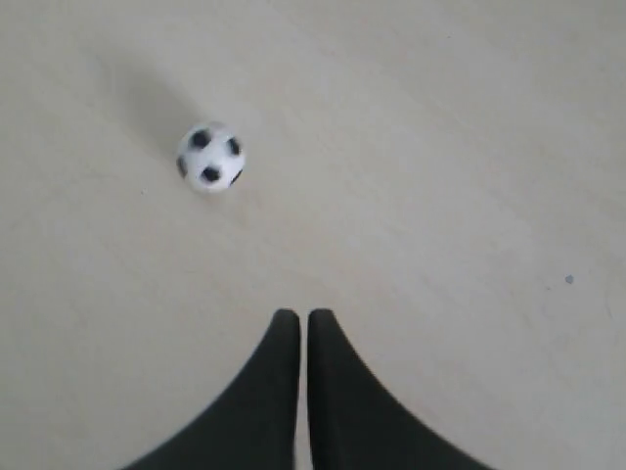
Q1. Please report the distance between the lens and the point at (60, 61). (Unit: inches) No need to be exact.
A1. 11

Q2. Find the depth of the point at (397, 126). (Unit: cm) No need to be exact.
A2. 28

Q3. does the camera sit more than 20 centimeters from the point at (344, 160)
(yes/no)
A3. yes

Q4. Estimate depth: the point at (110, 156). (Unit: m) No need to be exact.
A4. 0.27

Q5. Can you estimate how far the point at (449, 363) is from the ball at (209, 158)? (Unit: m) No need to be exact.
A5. 0.16

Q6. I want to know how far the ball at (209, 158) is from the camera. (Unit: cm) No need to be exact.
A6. 26

